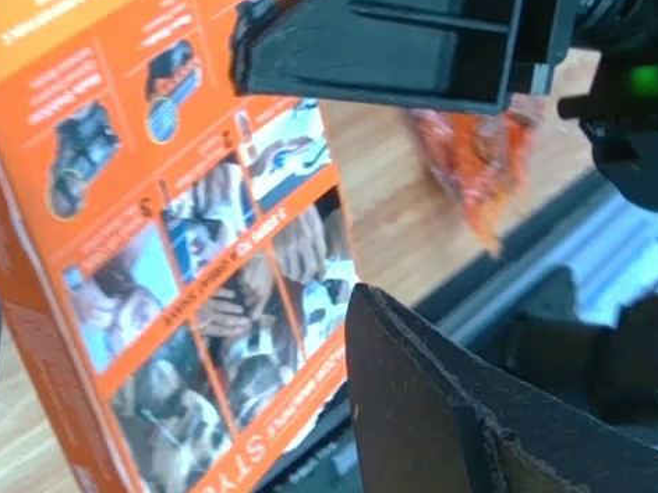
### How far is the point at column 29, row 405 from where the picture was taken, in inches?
Depth: 14.2 inches.

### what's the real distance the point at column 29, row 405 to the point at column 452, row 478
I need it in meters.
Around 0.300 meters.

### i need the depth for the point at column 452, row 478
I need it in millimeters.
I'd estimate 95 millimeters.

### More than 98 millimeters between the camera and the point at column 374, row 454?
yes

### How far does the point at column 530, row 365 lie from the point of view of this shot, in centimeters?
63.8 centimeters.

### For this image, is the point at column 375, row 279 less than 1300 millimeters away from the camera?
yes

